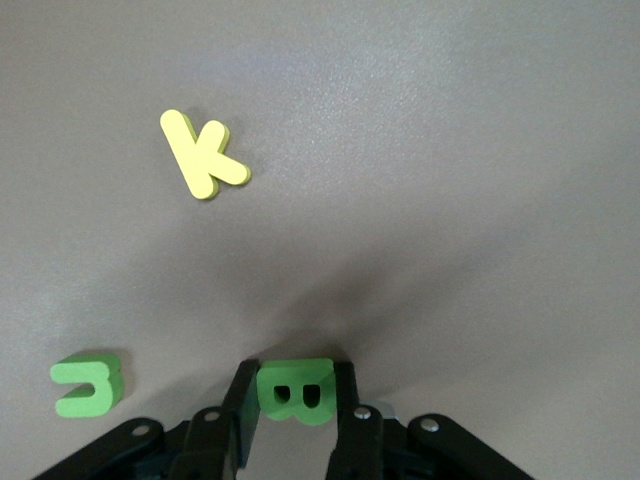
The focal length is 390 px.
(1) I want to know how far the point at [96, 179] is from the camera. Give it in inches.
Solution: 5.8 inches.
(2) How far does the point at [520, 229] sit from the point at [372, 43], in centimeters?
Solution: 8.8 centimeters.
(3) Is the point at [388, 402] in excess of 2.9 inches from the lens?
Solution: Yes.
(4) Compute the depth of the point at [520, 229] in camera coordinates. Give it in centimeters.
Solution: 14.6 centimeters.
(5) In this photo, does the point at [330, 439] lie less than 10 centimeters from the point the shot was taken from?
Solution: No.
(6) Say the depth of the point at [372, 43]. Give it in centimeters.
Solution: 13.9 centimeters.
